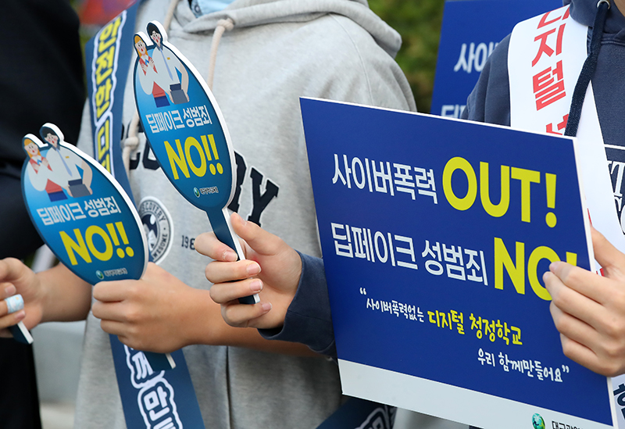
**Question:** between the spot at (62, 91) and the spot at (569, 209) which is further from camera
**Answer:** the spot at (62, 91)

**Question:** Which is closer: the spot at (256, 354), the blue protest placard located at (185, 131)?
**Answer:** the blue protest placard located at (185, 131)

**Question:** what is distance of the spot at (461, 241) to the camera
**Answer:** 1.098 meters

